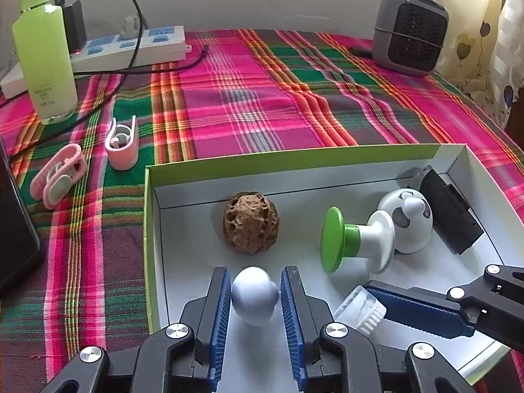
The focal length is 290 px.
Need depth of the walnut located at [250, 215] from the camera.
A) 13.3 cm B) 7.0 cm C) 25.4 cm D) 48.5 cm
A) 13.3 cm
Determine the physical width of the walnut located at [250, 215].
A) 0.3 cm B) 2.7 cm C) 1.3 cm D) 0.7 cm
B) 2.7 cm
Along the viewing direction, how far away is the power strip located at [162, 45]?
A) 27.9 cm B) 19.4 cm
A) 27.9 cm
